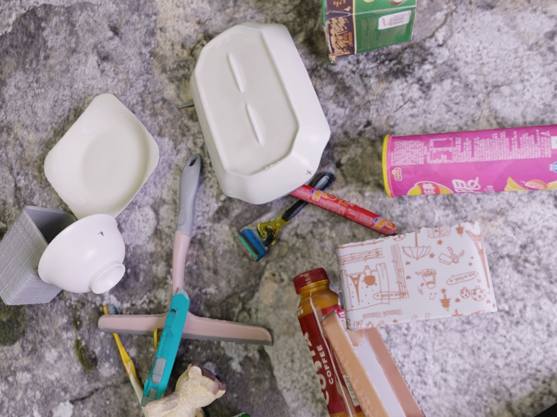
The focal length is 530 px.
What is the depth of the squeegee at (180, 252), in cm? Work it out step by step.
Opposite edges: (197, 153), (197, 340)
Actual size parallel to the image plane ≈ 24.3 cm
Apparent size = 340 − 153 = 187 px
Depth = focal length × actual size / apparent size = 530 × 24.3 / 187 = 68.9 cm
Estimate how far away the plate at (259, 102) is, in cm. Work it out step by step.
Opposite edges: (223, 32), (290, 193)
Actual size parallel to the image plane ≈ 22.0 cm
Apparent size = √((290 − 223)² + (193 − 32)²) = 174 px
Depth = focal length × actual size / apparent size = 530 × 22.0 / 174 = 67.0 cm
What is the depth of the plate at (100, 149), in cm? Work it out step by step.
Opposite edges: (137, 118), (66, 204)
Actual size parallel to the image plane ≈ 16.1 cm
Apparent size = √((137 − 66)² + (204 − 118)²) = 112 px
Depth = focal length × actual size / apparent size = 530 × 16.1 / 112 = 76.2 cm
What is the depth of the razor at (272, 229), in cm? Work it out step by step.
Opposite edges: (244, 245), (335, 176)
Actual size parallel to the image plane ≈ 14.2 cm
Apparent size = √((335 − 244)² + (245 − 176)²) = 114 px
Depth = focal length × actual size / apparent size = 530 × 14.2 / 114 = 66.0 cm
